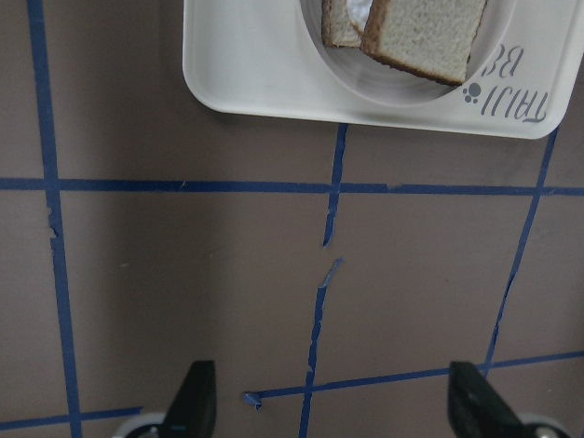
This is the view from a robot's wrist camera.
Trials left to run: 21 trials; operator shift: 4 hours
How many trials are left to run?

There are 21 trials left to run.

Who is nearer to the camera, the bread at x=428, y=34 or point x=319, y=376?

The bread at x=428, y=34

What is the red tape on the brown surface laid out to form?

The tape is blue, not red, and it forms a grid.

Find the distance between point x=208, y=136 and the camera. Use meters.

0.363 m

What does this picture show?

A brown surface marked into a grid with blue tape, with a white tray holding slices of bread at the top and dark gripper fingers at the bottom edge.

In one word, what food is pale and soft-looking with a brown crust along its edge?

Bread

